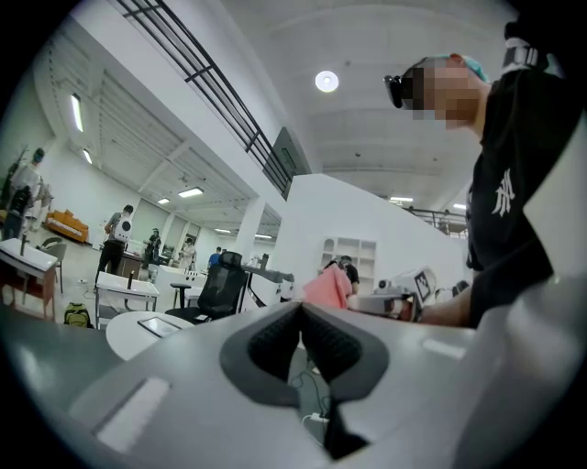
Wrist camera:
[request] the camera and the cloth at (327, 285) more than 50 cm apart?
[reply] no
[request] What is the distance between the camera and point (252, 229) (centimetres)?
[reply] Its depth is about 254.4 cm.
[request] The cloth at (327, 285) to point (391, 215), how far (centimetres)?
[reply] Approximately 306.8 cm.
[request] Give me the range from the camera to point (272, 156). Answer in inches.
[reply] 125.0 in from the camera.
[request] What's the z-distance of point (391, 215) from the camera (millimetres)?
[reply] Depth: 2557 mm.
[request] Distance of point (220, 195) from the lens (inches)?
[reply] About 136.7 in.
